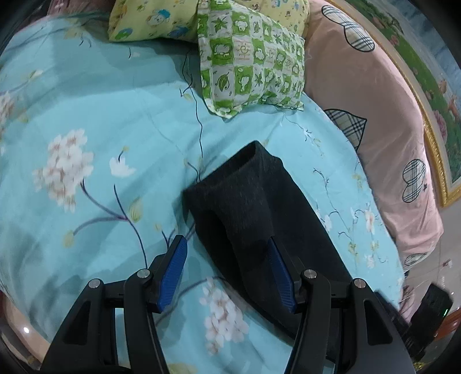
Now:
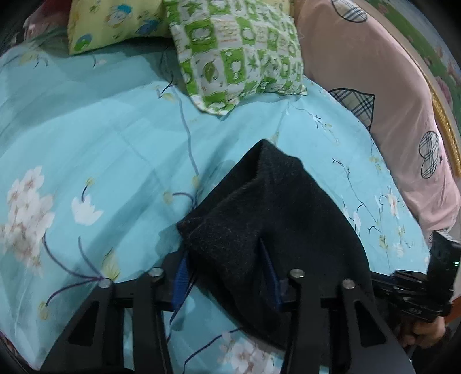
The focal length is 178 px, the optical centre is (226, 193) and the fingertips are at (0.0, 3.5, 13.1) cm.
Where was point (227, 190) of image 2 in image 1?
[222, 175]
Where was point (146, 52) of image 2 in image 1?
[173, 53]
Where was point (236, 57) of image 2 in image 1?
[246, 73]
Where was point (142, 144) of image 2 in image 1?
[166, 129]
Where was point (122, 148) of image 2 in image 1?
[151, 129]
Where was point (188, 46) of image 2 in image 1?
[210, 57]
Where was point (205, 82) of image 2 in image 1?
[218, 90]
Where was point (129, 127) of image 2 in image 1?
[157, 115]
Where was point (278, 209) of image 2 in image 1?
[264, 192]
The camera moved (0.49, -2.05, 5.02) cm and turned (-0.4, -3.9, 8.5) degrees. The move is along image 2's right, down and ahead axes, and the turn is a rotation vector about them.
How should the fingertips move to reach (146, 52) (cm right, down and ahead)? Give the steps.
In image 1: (173, 53)
Lens distortion: too large to triangulate
Depth by eye ≈ 17.0 cm
Right of the camera ≈ -11.2 cm
Down from the camera ≈ -19.7 cm
Offset = (right, down, depth) − fingertips = (-11.2, -19.7, 17.0) − (0.0, 3.5, 13.1) = (-11.2, -23.2, 3.9) cm
Between the fingers? no
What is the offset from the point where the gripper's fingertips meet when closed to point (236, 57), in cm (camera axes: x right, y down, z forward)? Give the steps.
In image 1: (246, 73)
Lens distortion: too large to triangulate
Depth by eye ≈ 16.7 cm
Right of the camera ≈ 1.2 cm
Down from the camera ≈ -16.4 cm
Offset = (right, down, depth) − fingertips = (1.2, -16.4, 16.7) − (0.0, 3.5, 13.1) = (1.2, -19.9, 3.6) cm
Between the fingers? no
